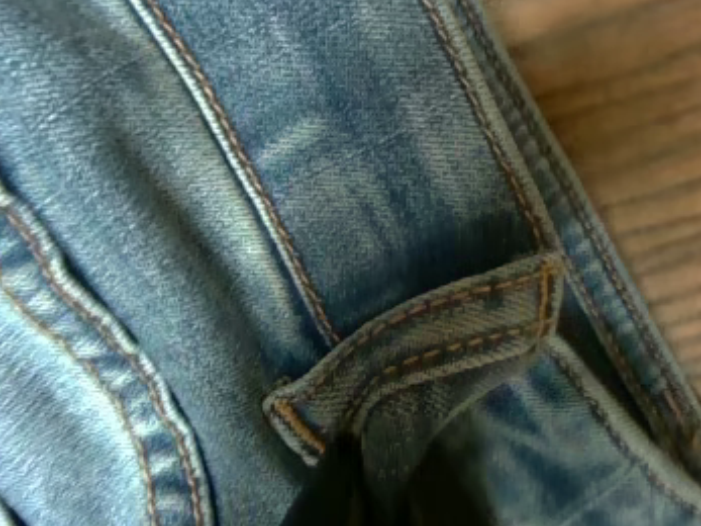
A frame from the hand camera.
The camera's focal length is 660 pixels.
**How much distance lies between the waistband seen at (552, 274) and the spot at pixel (512, 268), point to point in centimeters? Reply in plain English.**
From the waistband seen at (552, 274) to the spot at pixel (512, 268) it is 0.8 centimetres.

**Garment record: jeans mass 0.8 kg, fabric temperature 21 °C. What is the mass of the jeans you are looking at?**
0.8 kg

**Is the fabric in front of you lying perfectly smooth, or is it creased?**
Creased

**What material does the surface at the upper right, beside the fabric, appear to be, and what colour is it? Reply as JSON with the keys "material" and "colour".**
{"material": "wood", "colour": "brown"}

**For this image, determine the depth of the spot at pixel (512, 268). (Unit: centimeters) Reply in plain English.**
The camera sees the spot at pixel (512, 268) at a depth of 12.0 centimetres.

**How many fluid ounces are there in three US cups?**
Three US cups contain 24 US fluid ounces.

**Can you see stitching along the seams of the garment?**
Yes, orange-brown stitching

